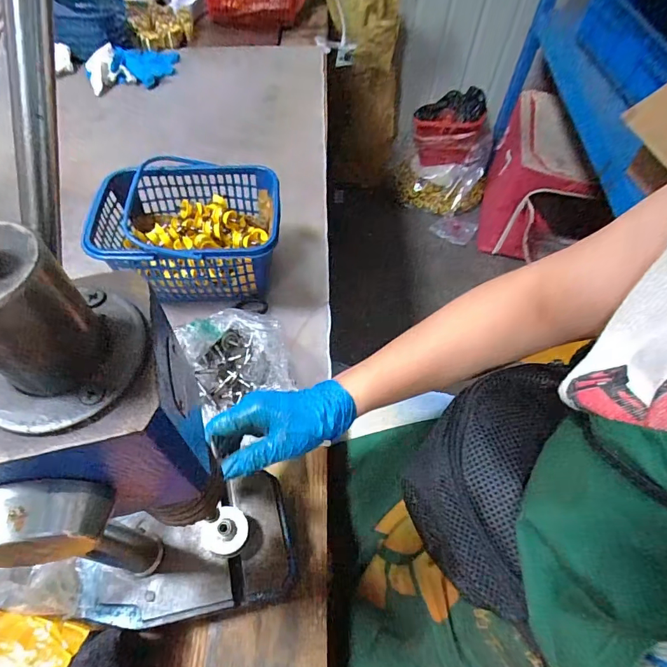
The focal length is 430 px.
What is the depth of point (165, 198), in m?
0.539
